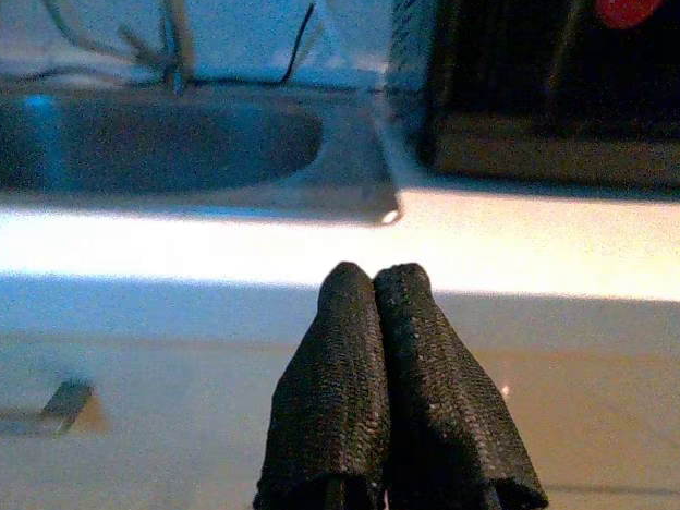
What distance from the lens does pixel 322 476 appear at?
0.180 ft

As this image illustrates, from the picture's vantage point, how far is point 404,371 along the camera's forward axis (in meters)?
0.068

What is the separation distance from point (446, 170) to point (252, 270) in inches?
6.82

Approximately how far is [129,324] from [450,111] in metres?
0.230

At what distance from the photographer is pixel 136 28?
59.6 centimetres

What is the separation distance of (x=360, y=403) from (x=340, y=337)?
1.2 cm

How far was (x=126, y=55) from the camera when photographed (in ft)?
1.998

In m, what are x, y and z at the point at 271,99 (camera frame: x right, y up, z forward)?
(-0.088, 0.200, 0.566)

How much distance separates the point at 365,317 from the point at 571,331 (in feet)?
0.569

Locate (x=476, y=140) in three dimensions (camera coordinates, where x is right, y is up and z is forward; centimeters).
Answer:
(9.3, 7.8, 29.7)

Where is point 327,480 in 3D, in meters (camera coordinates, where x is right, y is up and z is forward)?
(-0.002, -0.028, 0.055)

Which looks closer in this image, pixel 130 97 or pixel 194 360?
pixel 194 360

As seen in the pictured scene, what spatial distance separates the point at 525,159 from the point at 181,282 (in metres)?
0.237

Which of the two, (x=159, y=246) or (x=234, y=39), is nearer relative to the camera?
(x=159, y=246)

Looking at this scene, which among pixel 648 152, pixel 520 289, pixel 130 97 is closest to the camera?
pixel 520 289

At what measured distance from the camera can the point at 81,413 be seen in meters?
0.248

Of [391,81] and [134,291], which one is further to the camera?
[391,81]

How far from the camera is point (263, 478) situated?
0.059m

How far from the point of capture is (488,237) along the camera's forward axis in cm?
23.3

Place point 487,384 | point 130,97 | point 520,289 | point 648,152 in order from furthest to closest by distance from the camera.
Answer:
point 130,97, point 648,152, point 520,289, point 487,384

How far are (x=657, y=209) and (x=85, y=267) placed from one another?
322 millimetres

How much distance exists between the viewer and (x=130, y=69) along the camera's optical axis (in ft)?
2.000

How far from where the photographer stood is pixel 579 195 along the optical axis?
29.5cm
